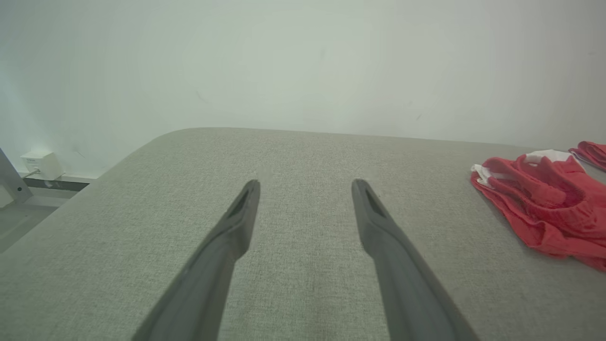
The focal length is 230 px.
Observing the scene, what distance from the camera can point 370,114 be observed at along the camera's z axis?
0.615 m

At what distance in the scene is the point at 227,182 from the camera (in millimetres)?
298

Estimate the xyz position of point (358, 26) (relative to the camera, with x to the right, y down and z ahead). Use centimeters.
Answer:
(12.5, -35.4, 51.5)

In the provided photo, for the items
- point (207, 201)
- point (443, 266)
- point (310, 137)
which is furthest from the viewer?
point (310, 137)

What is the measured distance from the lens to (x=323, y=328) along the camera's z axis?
166 mm

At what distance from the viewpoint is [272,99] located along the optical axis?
610 mm

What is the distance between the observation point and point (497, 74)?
21.39 inches

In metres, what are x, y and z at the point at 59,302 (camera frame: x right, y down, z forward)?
(-0.199, 0.100, 0.172)

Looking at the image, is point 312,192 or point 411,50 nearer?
point 312,192

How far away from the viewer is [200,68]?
57.9 centimetres

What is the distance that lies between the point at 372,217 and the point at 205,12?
643mm

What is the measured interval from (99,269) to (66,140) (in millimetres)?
804

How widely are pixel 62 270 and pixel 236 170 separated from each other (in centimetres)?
20.3

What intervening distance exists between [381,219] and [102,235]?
0.928ft

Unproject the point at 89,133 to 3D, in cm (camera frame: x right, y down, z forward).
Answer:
(-67.1, -14.7, 68.7)

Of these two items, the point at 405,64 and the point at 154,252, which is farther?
the point at 405,64

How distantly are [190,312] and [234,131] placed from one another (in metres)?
0.437

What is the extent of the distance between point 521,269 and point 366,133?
0.493m

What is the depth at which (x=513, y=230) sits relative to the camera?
0.775 feet

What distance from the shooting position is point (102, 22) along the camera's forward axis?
53.0cm

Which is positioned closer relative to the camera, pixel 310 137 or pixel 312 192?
pixel 312 192

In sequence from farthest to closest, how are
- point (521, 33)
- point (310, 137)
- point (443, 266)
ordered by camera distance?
point (521, 33)
point (310, 137)
point (443, 266)

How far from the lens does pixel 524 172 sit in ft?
0.803
